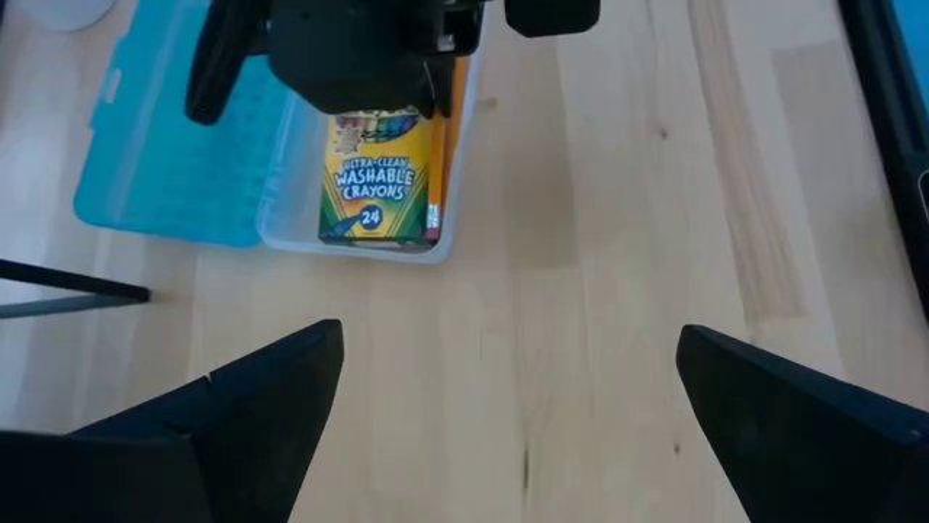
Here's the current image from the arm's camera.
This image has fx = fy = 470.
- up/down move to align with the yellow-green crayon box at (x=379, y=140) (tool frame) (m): 0.03 up
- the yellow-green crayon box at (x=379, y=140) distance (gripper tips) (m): 0.22
